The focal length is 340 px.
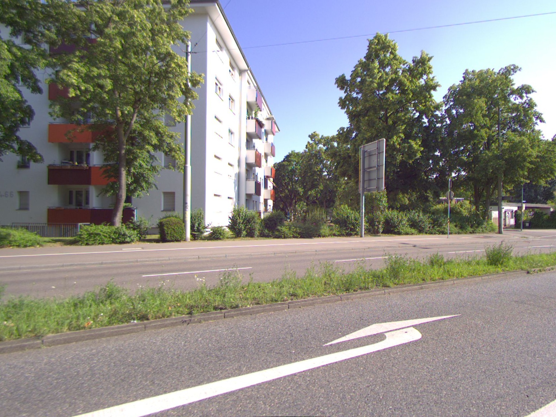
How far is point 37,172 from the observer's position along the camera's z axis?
76.9 ft

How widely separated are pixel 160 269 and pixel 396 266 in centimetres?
591

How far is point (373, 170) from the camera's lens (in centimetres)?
2056

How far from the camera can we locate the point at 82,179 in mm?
22605

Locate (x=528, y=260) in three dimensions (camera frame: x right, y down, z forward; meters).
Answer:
(6.82, 1.37, 9.01)

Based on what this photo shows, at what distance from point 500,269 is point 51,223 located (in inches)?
977

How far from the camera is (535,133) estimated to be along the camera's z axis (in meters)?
30.1

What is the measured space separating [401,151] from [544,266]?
26.2 meters

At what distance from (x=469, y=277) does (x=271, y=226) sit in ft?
47.8

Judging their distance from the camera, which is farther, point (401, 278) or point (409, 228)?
point (409, 228)

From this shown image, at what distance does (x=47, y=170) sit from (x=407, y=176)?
28.8 m

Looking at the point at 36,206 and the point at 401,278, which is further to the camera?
the point at 36,206

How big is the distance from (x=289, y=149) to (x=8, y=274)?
5900cm

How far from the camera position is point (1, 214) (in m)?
23.6

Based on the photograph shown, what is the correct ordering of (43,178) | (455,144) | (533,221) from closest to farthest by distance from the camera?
(43,178) < (455,144) < (533,221)

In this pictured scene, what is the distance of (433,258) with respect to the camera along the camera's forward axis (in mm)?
8265

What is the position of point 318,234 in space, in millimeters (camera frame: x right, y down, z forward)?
(2479, 1532, 20764)

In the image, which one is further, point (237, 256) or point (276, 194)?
point (276, 194)

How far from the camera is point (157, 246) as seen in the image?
551 inches

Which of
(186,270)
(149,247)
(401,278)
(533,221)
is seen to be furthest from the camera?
(533,221)

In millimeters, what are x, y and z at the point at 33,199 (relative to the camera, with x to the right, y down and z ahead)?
(-16206, -544, 23439)

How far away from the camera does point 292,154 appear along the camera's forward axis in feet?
209

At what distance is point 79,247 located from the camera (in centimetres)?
1331
